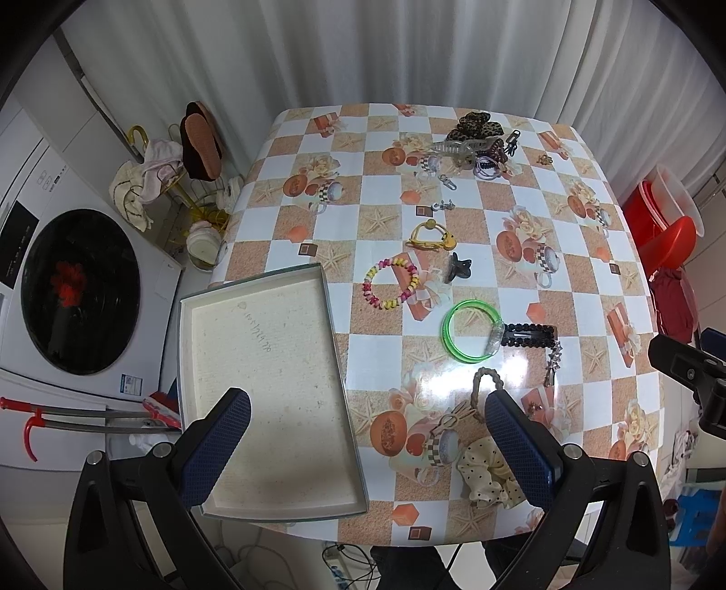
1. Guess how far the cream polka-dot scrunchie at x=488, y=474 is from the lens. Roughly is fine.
24 centimetres
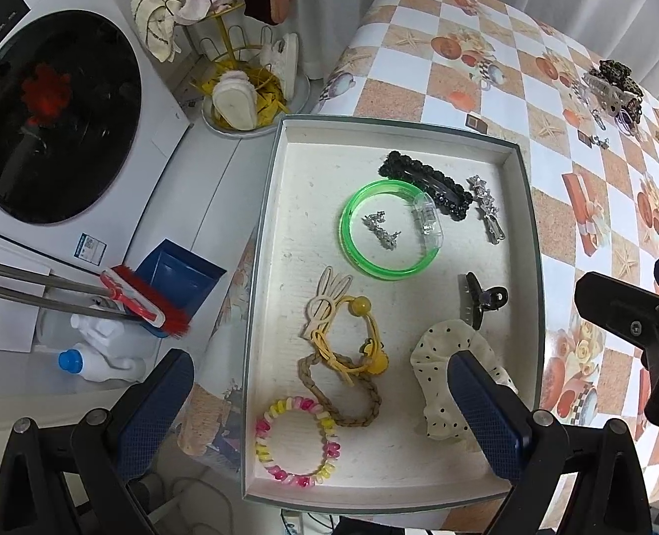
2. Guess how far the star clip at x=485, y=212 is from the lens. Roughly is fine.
23 centimetres
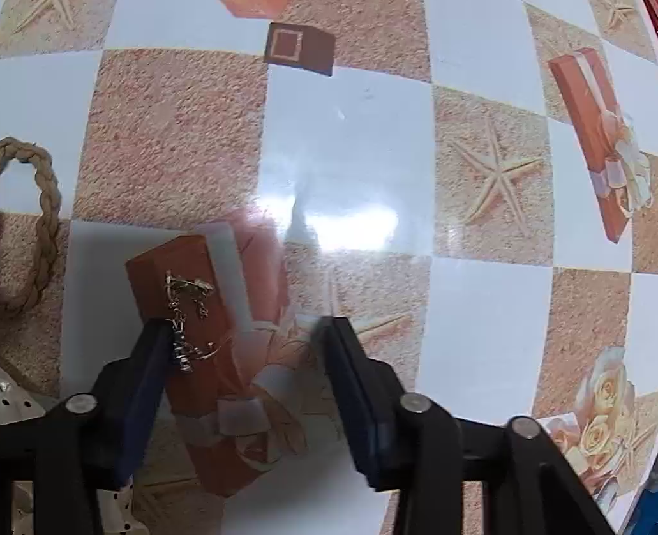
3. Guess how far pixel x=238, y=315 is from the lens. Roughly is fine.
12 centimetres
